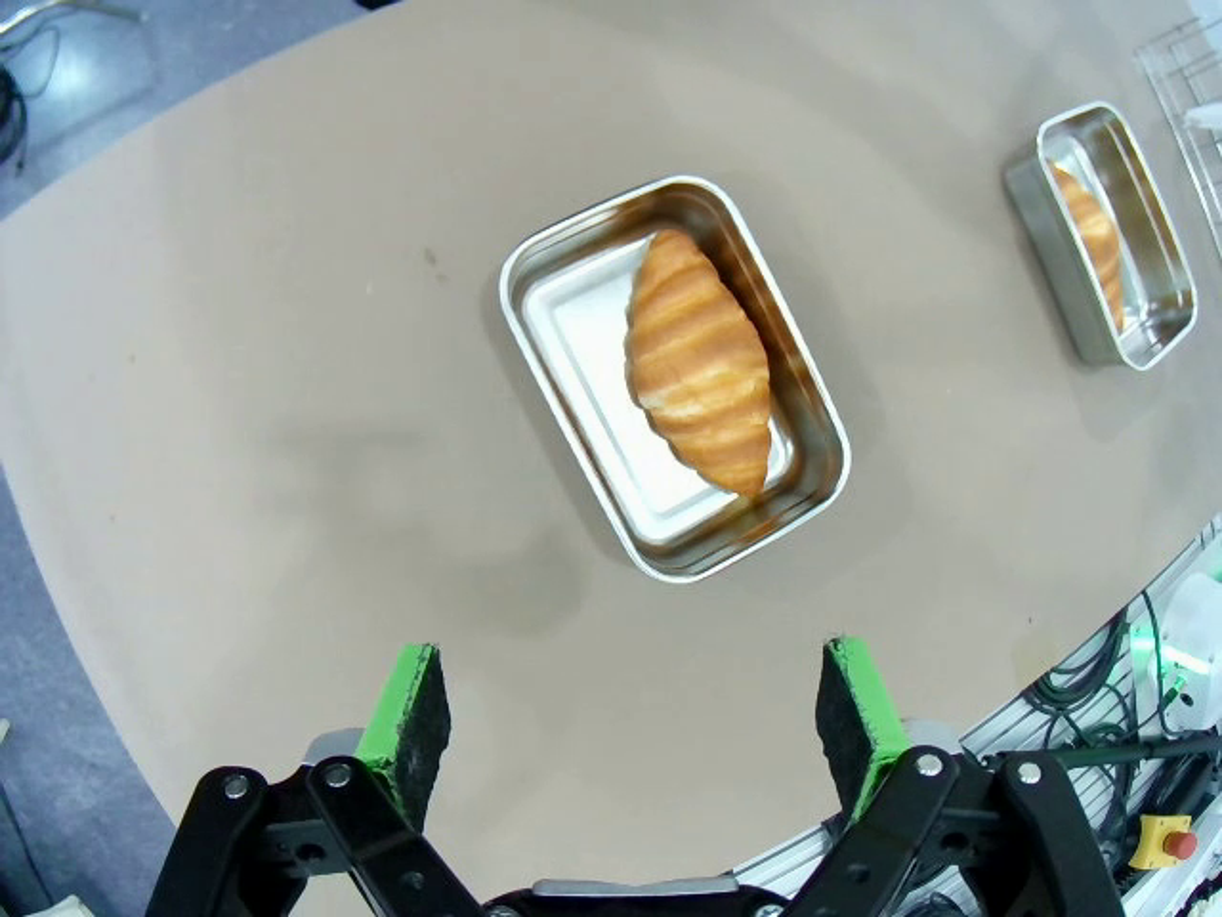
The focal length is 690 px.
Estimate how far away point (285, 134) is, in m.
0.341
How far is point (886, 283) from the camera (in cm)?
39.6
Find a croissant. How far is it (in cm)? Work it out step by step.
Position in the image: (697, 362)
Edges: (637, 277), (767, 472)
Apparent size = √((767 - 637)² + (472 - 277)²) = 234 px
Actual size ≈ 12.4 cm
Depth = focal length × actual size / apparent size = 690 × 12.4 / 234 = 36.6 cm
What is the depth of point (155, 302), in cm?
33.6
